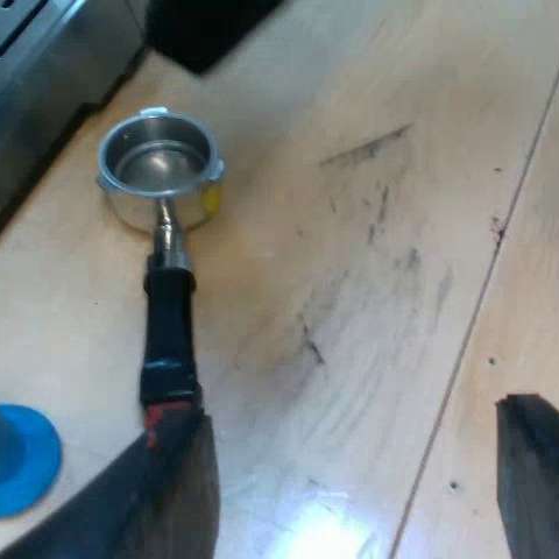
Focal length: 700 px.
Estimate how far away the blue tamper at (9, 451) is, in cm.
30.3
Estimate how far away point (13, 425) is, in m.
0.299
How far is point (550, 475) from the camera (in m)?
0.095
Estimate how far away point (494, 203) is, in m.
0.418
